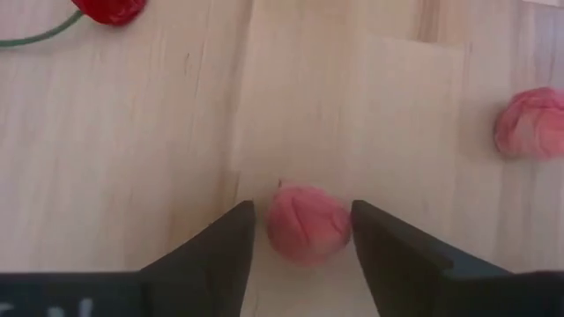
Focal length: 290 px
> Report the depth value at the small pink produce ball located at (x=307, y=223).
9.9 cm
> So how far is the small pink produce ball located at (x=307, y=223) from the spot at (x=487, y=30)?
11.5 cm
> How far back from the lens is the green stem located at (x=55, y=32)?
11.2 cm
